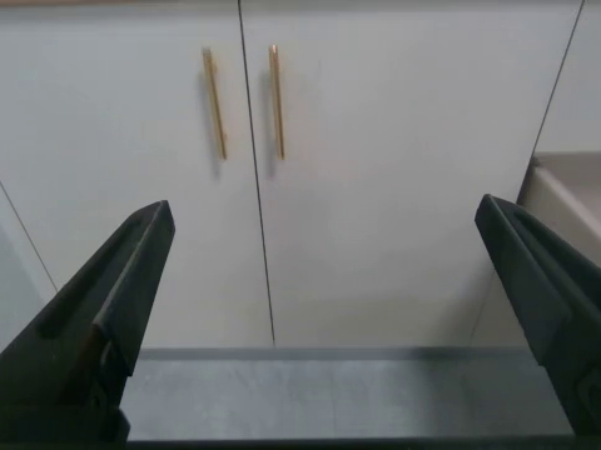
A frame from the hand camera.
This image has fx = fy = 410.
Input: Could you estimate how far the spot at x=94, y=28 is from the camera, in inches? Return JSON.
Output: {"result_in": 19.4}
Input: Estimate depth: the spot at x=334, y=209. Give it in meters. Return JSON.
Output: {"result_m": 0.653}
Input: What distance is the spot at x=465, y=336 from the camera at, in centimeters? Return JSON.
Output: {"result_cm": 84.4}
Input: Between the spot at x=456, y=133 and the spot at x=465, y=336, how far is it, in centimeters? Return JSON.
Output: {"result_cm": 46.5}
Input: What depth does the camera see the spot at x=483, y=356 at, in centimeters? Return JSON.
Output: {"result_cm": 92.8}
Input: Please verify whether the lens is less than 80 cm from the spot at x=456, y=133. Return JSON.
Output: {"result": true}
